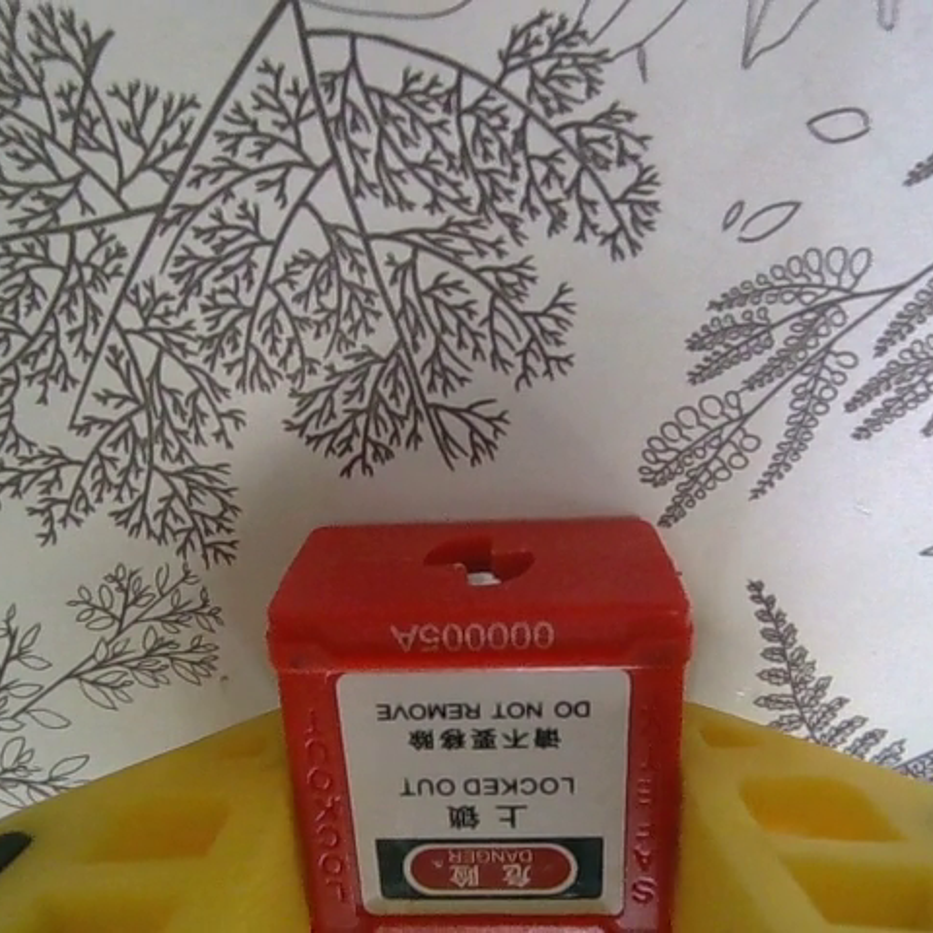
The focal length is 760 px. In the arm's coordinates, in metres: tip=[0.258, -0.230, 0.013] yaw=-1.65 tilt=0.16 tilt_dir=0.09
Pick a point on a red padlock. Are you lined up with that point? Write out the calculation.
Red padlock: pixel (484, 671)
Spot straight below the gripper: (485, 744)
Offset right in the picture: about 0.000 m
Offset up in the picture: about 0.023 m
Picture right, in the arm's axes = (cos(yaw), sin(yaw)) = (cos(-1.65), sin(-1.65)) = (-0.079, -0.997)
Picture up, in the arm's axes = (-sin(yaw), cos(yaw)) = (0.997, -0.079)
Move = offset right * picture right + offset up * picture up = 0.000 * (-0.079, -0.997) + 0.023 * (0.997, -0.079) = (0.023, -0.002) m
Goal = tip + move = (0.258, -0.230) + (0.023, -0.002) = (0.281, -0.232) m
Length of the move = sqrt(0.023^2 + (-0.002)^2) = 0.023 m
Lined up (within 0.02 m)? 0.023 >= 0.02, so no
